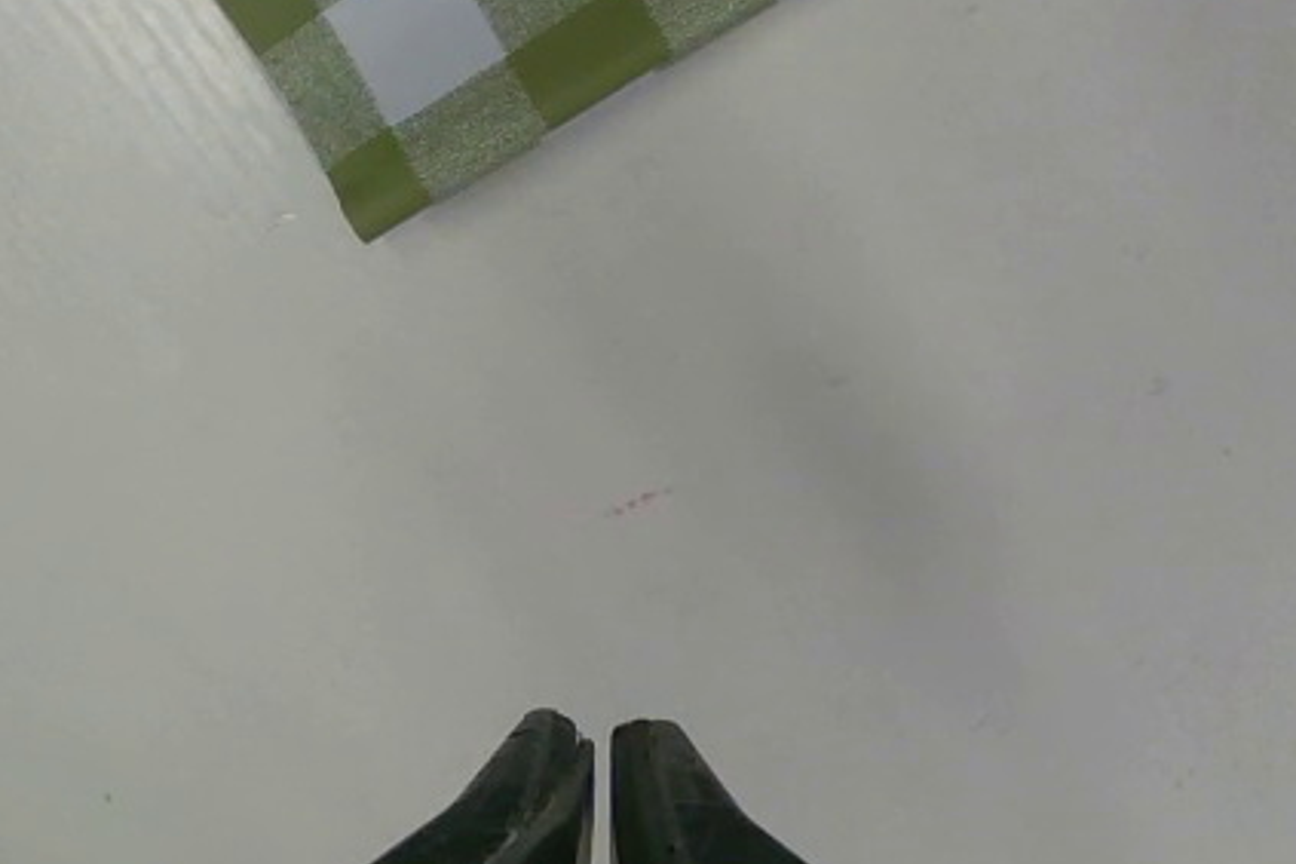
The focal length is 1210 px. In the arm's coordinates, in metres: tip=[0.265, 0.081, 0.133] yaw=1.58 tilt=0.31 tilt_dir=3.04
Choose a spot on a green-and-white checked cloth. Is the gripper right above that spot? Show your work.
Green-and-white checked cloth: pixel (436, 7)
Going straight down, the gripper lands at: (586, 362)
Error right in the image ≈ -0.025 m
Error up in the image ≈ 0.068 m
Image right, in the arm's axes = (cos(yaw), sin(yaw)) = (cos(1.58), sin(1.58)) = (-0.009, 1.000)
Image up, in the arm's axes = (-sin(yaw), cos(yaw)) = (-1.000, -0.009)
Move = error right × image right + error up × image up = -0.025 × (-0.009, 1.000) + 0.068 × (-1.000, -0.009) = (-0.068, -0.026) m
Target = tip + move = (0.265, 0.081) + (-0.068, -0.026) = (0.197, 0.055) m
Length of the move = √((-0.068)² + (-0.026)²) = 0.073 m
Lined up (within 0.02 m)? 0.073 ≥ 0.02, so no
